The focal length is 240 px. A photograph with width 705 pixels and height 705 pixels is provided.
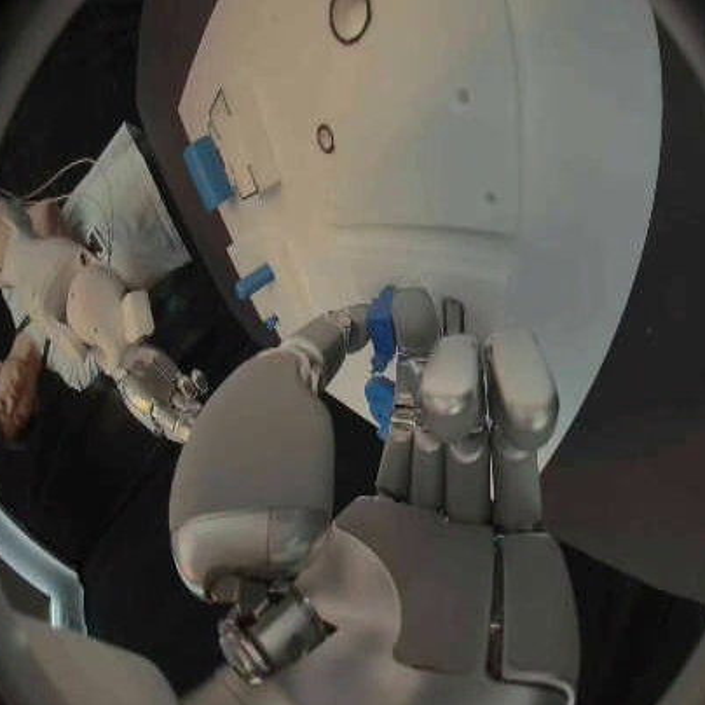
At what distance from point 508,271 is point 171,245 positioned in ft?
2.372

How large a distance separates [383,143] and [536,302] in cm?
8.3

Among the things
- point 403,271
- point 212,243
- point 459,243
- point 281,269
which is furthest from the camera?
point 212,243

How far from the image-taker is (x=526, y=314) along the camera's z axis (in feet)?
0.281

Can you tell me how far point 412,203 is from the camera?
0.091 metres

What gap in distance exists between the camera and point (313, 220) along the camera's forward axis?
0.152m

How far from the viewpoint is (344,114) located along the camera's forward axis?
86 millimetres

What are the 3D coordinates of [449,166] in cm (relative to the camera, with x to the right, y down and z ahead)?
(3.4, -5.5, 7.3)

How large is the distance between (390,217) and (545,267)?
69 mm

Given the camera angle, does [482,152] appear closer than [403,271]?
Yes

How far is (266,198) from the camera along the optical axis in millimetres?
176

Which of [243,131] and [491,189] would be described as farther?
[243,131]

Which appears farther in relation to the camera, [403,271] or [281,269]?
[281,269]

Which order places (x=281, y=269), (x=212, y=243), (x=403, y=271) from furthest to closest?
1. (x=212, y=243)
2. (x=281, y=269)
3. (x=403, y=271)

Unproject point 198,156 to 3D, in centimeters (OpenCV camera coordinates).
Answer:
(-14.6, -14.7, 16.9)

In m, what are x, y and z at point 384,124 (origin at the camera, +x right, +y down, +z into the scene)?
(0.012, -0.073, 0.078)

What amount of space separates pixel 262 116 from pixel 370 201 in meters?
0.099

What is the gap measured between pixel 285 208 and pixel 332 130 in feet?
0.271

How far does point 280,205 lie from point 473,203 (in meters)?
0.146

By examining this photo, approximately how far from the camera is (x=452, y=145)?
0.067 m

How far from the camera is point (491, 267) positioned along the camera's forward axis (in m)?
0.086

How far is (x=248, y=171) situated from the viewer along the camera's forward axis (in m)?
0.137

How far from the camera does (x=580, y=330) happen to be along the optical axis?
0.070m
